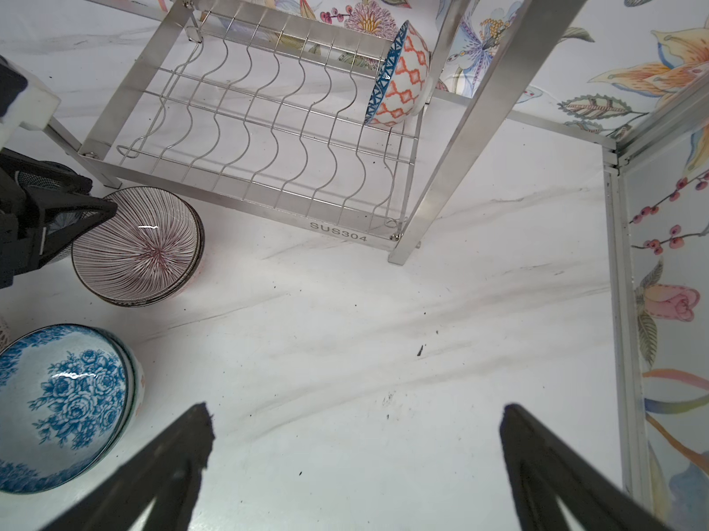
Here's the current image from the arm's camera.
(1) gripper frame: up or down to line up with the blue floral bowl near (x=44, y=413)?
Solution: Down.
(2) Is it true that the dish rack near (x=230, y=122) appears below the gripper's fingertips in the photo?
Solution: No.
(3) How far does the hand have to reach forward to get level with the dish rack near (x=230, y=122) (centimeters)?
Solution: 40.4cm.
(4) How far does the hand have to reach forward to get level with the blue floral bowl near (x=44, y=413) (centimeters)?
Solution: 12.1cm.
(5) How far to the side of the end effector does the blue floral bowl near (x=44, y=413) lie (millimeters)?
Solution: 282mm to the left.
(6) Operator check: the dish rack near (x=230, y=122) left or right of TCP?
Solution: Left.
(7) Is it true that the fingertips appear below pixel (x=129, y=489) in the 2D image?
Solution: No.
